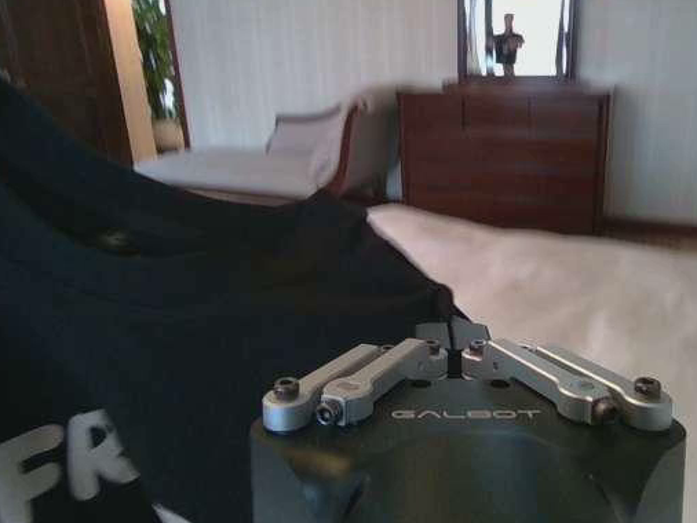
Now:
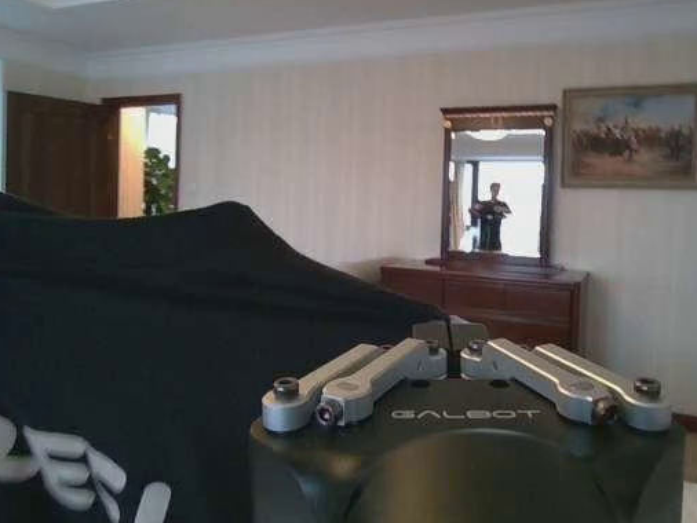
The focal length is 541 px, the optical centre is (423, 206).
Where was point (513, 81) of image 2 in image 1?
out of view
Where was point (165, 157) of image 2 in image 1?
[155, 0]
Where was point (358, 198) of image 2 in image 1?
[366, 24]
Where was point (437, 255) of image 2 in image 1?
[454, 77]
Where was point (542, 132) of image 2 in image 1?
out of view
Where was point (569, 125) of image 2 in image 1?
out of view
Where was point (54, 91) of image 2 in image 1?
out of view
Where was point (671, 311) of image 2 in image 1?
out of view
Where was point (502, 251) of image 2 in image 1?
[524, 69]
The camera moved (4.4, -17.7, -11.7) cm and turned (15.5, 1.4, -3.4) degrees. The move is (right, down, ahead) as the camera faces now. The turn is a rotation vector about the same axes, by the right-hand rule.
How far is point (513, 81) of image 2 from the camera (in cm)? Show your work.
Match in image 1: out of view, so can't triangulate
Estimated depth ≈ 344.9 cm
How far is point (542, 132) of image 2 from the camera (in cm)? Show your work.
Match in image 1: out of view, so can't triangulate
Estimated depth ≈ 335.0 cm
